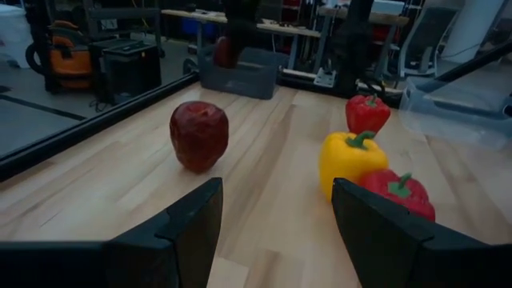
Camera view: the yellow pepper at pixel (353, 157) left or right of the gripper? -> right
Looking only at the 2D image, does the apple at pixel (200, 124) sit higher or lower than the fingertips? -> higher
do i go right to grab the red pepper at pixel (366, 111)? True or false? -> true
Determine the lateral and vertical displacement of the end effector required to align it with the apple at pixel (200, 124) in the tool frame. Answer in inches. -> 3.0in to the left, 0.9in down
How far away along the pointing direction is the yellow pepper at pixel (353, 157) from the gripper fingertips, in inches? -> 6.2in
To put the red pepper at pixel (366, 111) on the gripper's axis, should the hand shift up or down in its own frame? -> down
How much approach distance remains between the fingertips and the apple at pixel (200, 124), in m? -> 0.189m
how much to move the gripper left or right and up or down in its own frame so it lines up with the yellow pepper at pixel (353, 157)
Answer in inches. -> 3.5in to the right, 1.9in down
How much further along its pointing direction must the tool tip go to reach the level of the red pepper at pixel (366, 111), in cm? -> 32.6cm
